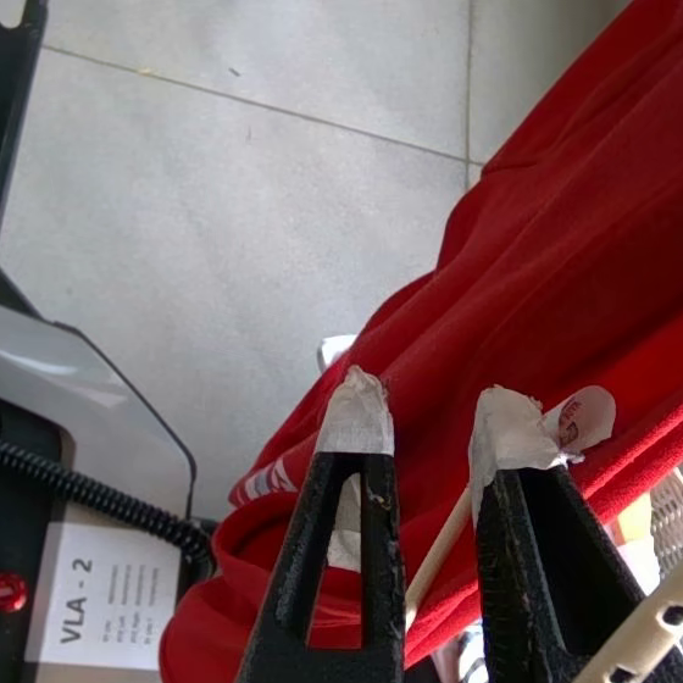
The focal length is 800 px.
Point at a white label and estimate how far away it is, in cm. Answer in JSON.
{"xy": [109, 586], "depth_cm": 59.4}
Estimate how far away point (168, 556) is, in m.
0.613
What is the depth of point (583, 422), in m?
0.131
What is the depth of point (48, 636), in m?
0.573
